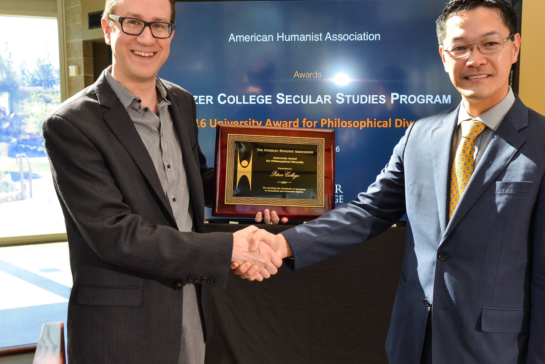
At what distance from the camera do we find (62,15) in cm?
691

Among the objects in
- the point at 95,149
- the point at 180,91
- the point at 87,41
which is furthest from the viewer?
the point at 87,41

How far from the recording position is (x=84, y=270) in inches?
57.7

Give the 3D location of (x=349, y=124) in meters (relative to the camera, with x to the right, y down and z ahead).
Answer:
(0.37, -0.28, 2.49)

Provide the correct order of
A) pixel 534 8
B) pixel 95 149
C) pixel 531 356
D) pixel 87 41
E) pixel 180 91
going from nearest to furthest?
pixel 531 356 → pixel 95 149 → pixel 180 91 → pixel 534 8 → pixel 87 41

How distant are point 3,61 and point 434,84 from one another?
6187 mm

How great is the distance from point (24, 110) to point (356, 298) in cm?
616

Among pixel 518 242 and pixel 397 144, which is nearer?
pixel 518 242

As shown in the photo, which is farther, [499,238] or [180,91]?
[180,91]

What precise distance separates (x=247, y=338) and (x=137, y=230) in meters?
1.05

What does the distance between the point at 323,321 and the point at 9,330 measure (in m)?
3.02

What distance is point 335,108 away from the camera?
249 cm

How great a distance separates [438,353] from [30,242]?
6849 millimetres

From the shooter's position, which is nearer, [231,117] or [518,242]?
[518,242]

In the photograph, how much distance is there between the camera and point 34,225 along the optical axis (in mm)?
7127

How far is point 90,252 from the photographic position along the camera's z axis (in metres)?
1.47

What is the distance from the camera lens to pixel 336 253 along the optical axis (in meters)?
1.75

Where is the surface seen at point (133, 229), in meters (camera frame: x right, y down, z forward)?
(-0.38, 0.13, 1.42)

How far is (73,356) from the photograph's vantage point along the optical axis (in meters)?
1.47

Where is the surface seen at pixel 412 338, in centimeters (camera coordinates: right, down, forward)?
(39, 43, 140)

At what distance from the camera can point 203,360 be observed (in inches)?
68.4

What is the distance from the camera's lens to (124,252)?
4.56 feet

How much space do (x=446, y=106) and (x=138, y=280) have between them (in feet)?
5.54
